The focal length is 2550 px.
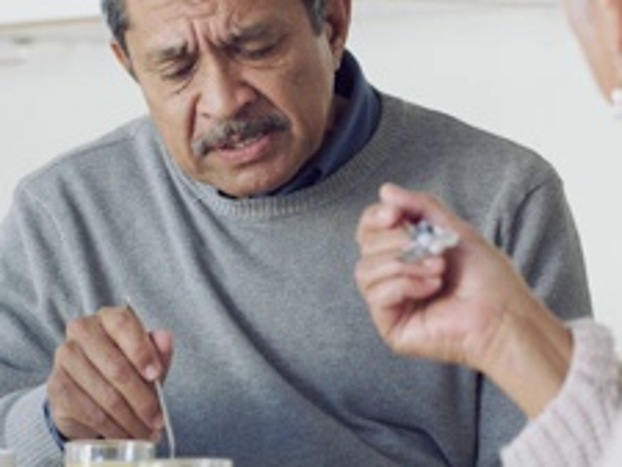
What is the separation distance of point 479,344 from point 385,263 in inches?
3.5

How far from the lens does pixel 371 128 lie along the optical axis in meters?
2.55

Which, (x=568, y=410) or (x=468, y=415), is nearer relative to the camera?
(x=568, y=410)

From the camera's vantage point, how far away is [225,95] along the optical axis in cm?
243

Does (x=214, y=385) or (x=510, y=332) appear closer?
(x=510, y=332)

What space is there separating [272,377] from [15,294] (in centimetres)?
32

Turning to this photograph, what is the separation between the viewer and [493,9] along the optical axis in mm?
3826

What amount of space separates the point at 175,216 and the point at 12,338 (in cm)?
21

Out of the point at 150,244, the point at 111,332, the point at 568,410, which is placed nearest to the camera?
the point at 568,410

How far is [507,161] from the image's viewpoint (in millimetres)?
2502

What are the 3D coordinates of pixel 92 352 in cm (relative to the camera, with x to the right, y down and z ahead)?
(-19, 10, 219)

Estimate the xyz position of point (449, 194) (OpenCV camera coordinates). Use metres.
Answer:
(0.14, -0.04, 2.49)

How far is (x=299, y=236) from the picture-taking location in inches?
99.7

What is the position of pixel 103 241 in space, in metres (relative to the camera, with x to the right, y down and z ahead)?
(-0.21, 0.01, 2.60)

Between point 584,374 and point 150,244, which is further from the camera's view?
point 150,244

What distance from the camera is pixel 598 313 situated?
3771 mm

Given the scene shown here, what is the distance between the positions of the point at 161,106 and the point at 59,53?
2.09m

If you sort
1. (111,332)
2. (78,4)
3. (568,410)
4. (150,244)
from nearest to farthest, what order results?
1. (568,410)
2. (111,332)
3. (150,244)
4. (78,4)

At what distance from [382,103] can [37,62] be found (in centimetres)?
208

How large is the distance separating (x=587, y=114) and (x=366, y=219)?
78.6 inches

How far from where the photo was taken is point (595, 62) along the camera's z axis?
1467 millimetres

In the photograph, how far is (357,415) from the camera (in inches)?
97.0

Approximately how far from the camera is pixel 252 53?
7.96 feet
